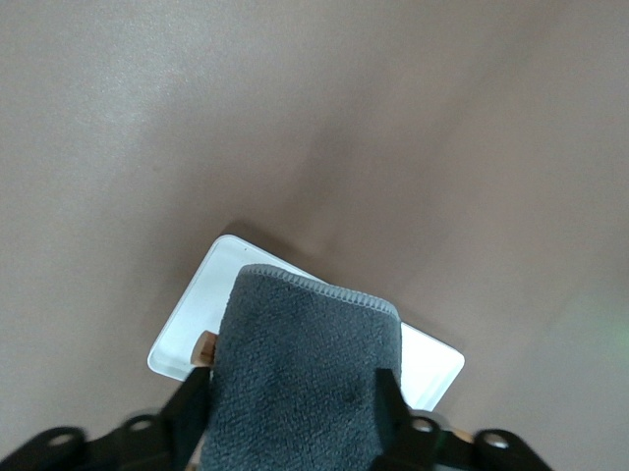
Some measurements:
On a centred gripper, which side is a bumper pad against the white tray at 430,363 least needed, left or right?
left

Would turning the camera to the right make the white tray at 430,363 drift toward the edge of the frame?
no

